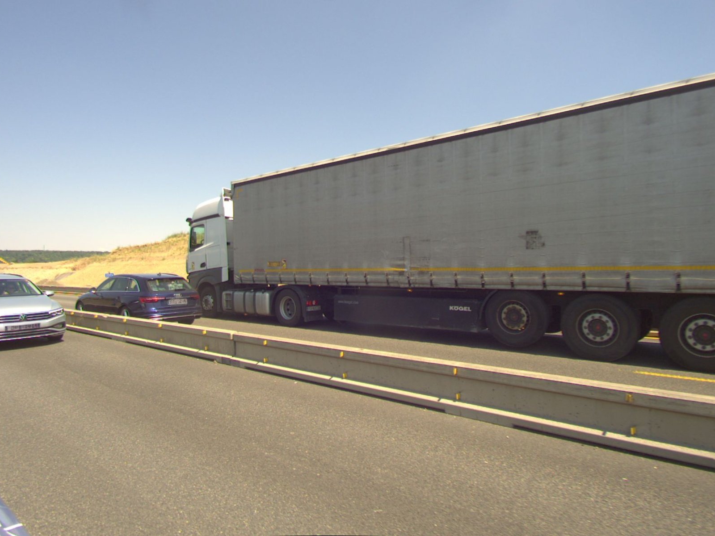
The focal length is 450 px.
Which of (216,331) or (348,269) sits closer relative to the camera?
(348,269)

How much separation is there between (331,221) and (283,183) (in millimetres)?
1947

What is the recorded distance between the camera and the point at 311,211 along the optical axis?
10.8 meters

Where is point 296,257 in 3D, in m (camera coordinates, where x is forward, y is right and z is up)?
(11.17, -1.54, 0.26)

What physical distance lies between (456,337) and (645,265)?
3.55 meters

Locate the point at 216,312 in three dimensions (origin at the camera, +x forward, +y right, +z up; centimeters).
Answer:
(1041, -337, -104)

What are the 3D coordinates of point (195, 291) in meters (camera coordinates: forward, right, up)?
(10.36, -3.83, -0.53)

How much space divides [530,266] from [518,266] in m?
0.21

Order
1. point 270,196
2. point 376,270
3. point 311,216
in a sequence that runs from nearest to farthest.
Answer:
point 376,270 → point 311,216 → point 270,196

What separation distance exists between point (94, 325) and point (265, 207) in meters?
5.00

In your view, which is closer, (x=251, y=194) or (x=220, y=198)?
(x=251, y=194)

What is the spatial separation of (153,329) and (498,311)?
6431mm

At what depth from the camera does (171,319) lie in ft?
31.7

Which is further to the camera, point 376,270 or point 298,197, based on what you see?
point 298,197

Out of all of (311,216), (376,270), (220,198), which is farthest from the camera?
(220,198)

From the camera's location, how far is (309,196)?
10.8 m

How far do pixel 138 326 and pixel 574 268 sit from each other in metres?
8.03

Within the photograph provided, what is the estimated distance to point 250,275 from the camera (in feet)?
43.3

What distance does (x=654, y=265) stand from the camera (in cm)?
668

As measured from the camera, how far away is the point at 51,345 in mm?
8776

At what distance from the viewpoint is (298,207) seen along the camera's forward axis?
1102 cm

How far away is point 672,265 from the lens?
21.5ft

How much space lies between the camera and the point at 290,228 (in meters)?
11.2
